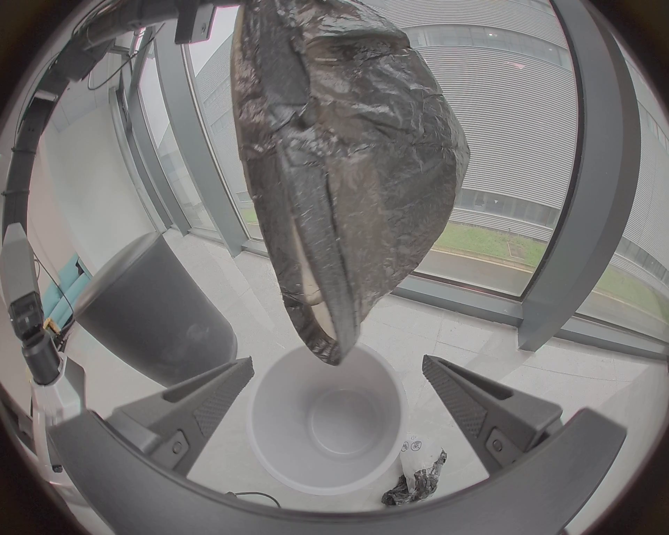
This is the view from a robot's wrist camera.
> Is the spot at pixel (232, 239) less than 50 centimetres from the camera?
No.
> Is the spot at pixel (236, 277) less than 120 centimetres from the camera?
Yes.
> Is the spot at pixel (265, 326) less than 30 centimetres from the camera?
No.
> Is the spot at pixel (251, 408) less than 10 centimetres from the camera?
No.
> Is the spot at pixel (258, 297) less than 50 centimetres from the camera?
No.
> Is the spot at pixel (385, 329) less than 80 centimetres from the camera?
Yes.
